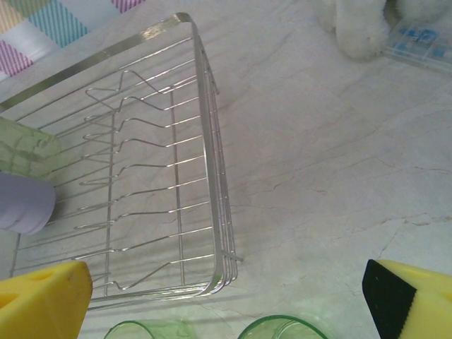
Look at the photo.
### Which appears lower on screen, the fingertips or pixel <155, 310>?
Pixel <155, 310>

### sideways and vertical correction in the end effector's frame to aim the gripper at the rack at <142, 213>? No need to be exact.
Left: 115mm / down: 152mm

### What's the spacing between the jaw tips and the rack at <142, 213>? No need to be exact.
Around 315mm

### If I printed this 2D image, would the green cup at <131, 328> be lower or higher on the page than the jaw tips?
Lower

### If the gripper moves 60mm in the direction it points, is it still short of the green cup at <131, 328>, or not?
Yes

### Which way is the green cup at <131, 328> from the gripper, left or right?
Left

